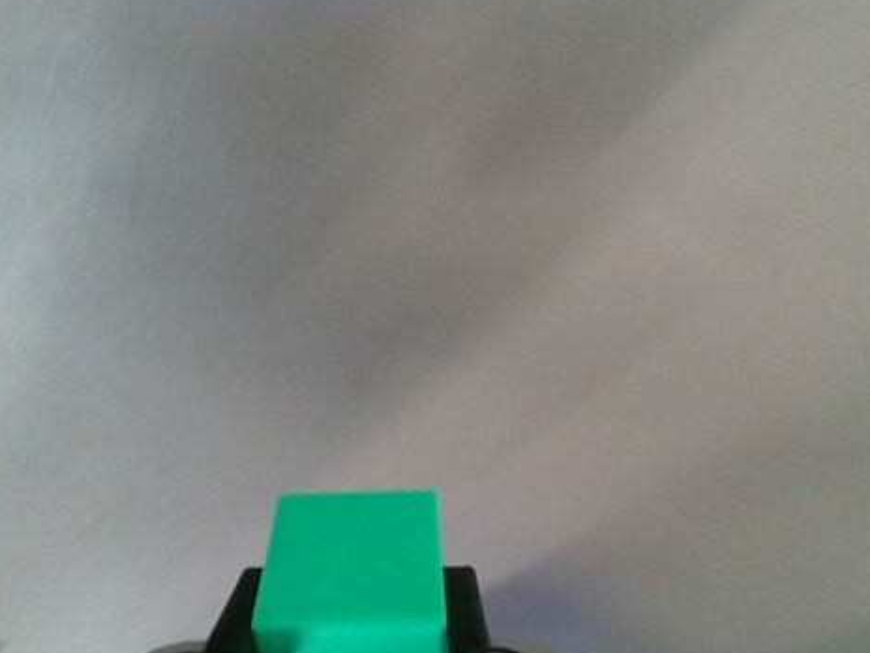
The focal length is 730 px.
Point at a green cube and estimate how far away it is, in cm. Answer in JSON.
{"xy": [349, 625], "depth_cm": 12.8}
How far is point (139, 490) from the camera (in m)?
0.329
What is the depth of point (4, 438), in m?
0.300
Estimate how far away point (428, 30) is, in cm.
19.6
